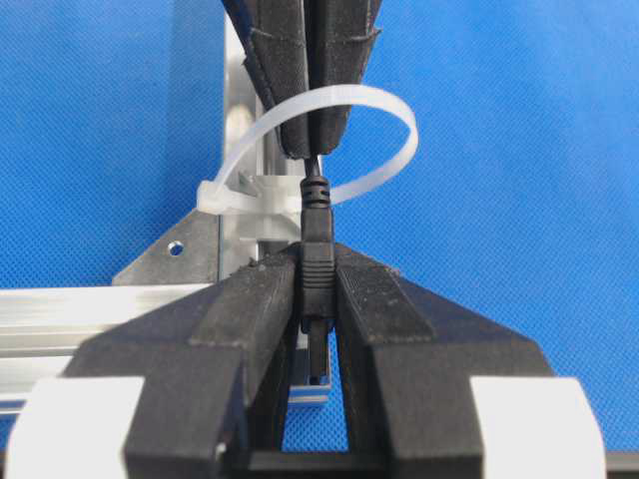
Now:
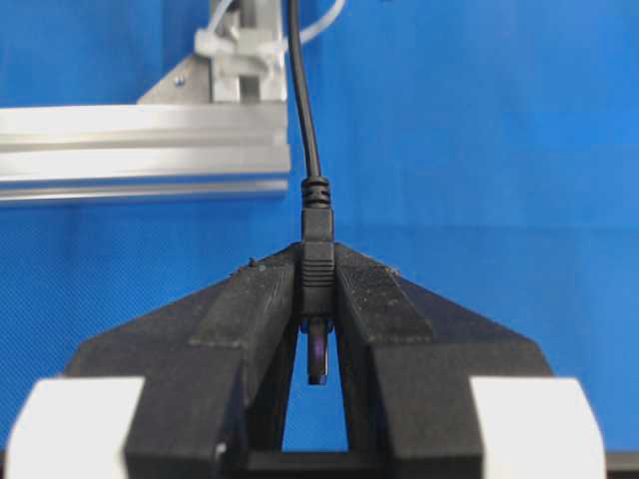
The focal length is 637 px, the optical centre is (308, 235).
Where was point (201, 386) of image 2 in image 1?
on the gripper
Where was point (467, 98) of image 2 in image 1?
[577, 256]
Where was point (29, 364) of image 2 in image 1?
out of view
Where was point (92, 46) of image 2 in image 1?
[67, 190]
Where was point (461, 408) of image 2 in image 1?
on the gripper
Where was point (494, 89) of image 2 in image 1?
[613, 243]
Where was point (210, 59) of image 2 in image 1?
[219, 217]
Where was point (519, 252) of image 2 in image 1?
out of view
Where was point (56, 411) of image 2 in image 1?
on the gripper
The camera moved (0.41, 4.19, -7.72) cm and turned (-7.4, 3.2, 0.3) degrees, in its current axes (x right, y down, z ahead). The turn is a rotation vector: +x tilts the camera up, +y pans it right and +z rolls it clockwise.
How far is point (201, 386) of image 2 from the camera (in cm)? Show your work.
In image 1: it moves with the camera, so can't triangulate
Depth ≈ 6.9 cm
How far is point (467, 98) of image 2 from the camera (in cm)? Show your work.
In image 1: (577, 256)
Lens distortion: small
With the camera's turn undone = (577, 256) rotated by (7.4, -3.2, -0.3) degrees = (537, 173)
Disparity in y = 173 - 98 = 75 px
Pixels from centre = 173 - 235 = -62 px
Depth = (focal length * move down - pixels from centre * move ahead) / disparity = (637 * 4.19 - (-62) * (-7.72)) / 75 = (2669.03 - 478.64) / 75 = 2190.39 / 75 = 29.2 cm
